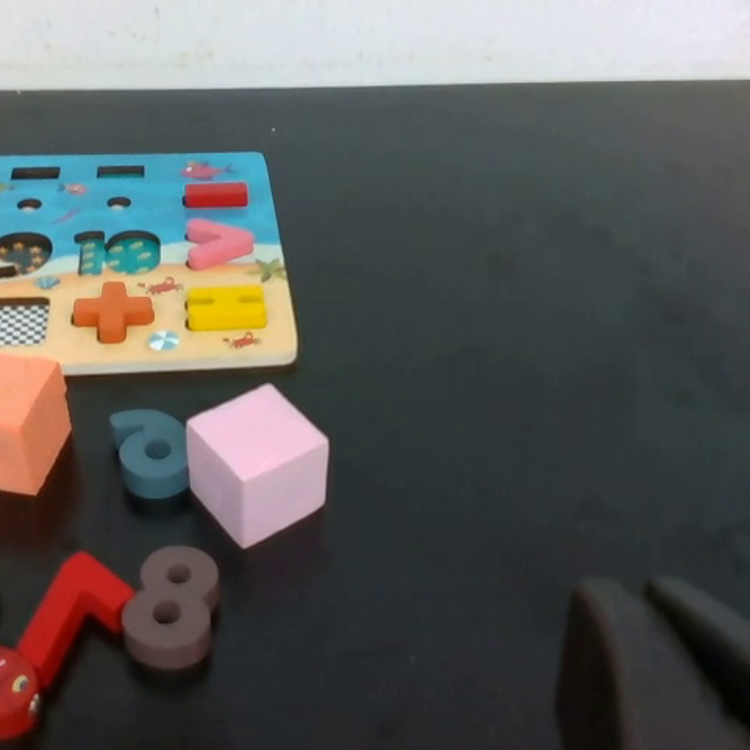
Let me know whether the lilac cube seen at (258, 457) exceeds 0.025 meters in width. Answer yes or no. Yes.
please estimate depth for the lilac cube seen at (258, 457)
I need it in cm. 33.5 centimeters.
